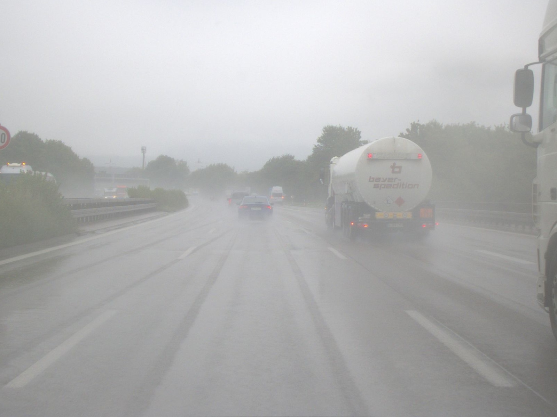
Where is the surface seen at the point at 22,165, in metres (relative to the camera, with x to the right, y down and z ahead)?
(-7.73, -1.27, 35.94)

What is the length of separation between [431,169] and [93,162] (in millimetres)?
10219

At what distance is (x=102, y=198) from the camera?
36.3 meters

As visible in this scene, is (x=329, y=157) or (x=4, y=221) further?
(x=329, y=157)

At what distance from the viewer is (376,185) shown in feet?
118

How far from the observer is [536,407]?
27.9ft

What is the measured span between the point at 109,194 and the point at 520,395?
2804 cm

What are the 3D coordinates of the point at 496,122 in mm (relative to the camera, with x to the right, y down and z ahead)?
(6519, -2555, 35652)

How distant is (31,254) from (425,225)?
11.9 metres

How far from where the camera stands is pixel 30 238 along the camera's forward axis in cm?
3214

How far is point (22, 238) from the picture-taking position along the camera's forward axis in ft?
102

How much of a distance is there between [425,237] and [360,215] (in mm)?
2058

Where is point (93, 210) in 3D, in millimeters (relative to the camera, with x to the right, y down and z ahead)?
(-5621, 43, 36319)

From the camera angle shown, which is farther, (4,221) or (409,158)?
(409,158)

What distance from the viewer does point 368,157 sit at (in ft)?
118

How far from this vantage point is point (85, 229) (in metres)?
36.3

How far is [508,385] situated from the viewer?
9.61 m

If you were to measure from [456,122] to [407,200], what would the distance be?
2.74m

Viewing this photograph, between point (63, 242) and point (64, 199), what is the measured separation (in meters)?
4.54

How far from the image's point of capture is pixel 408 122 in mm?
35919
